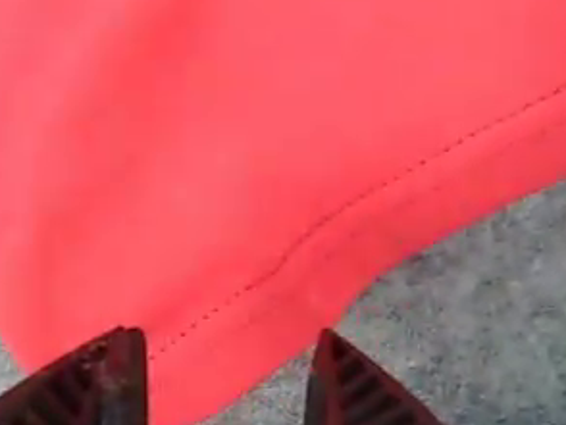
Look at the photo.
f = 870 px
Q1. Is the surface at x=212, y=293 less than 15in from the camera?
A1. Yes

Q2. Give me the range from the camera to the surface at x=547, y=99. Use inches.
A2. 7.0in

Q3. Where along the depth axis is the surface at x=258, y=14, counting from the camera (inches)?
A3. 6.5in

